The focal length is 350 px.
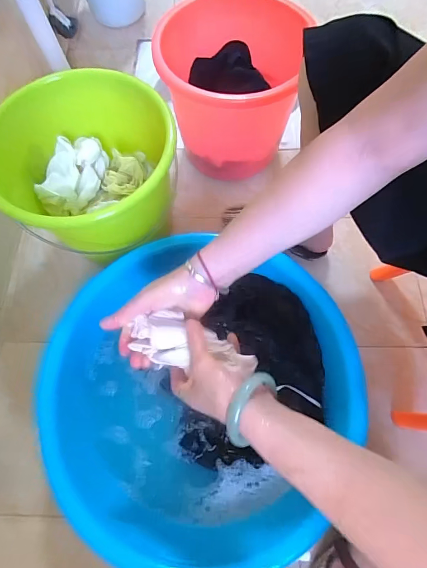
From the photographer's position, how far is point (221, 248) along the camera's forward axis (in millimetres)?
379

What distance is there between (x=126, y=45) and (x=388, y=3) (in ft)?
2.87

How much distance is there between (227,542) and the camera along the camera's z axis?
1.759ft

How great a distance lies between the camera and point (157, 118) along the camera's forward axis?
2.243ft

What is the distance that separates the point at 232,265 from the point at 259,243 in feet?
0.13

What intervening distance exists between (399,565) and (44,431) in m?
0.52

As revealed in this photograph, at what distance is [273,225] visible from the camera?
0.35m

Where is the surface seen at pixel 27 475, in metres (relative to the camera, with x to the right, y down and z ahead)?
(-0.355, 0.358, 0.710)

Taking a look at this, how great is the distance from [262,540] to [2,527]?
460mm

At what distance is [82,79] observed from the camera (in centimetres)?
57.2

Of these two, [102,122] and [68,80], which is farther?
[102,122]

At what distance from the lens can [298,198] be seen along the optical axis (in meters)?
0.34

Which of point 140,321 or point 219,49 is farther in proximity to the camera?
point 219,49

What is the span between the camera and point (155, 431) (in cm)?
62.6

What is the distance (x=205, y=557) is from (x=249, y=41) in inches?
37.29

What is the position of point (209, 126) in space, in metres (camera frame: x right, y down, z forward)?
(-0.007, -0.307, 0.631)

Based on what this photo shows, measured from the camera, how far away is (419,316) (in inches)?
29.23

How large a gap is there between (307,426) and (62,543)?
22.87 inches

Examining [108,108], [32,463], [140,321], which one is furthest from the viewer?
[32,463]

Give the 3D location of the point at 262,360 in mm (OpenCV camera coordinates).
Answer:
(83, 123, 602)

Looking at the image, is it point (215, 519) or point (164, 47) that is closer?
point (215, 519)

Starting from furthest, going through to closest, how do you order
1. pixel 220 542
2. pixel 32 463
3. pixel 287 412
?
pixel 32 463
pixel 220 542
pixel 287 412

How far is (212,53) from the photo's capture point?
755 mm
